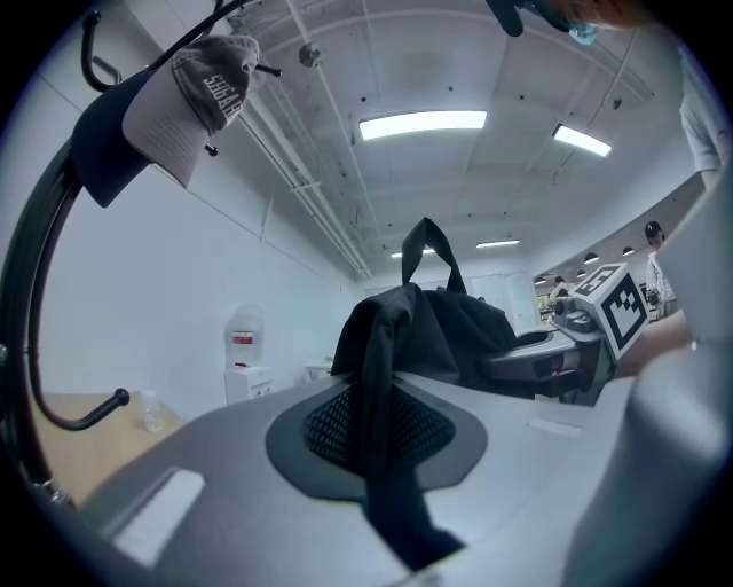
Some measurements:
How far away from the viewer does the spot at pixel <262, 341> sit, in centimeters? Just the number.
128.1
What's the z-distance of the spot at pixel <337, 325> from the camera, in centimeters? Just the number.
357.1
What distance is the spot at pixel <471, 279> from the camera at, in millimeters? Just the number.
4411
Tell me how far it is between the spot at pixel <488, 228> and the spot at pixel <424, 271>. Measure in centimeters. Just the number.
222.3
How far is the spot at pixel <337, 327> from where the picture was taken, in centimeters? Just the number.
355.5
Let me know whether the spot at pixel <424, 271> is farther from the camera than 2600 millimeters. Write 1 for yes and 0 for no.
1
